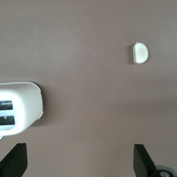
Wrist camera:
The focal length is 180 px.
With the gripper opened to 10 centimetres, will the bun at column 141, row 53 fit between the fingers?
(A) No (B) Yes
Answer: B
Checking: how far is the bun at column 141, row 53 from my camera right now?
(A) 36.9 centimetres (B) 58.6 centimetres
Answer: B
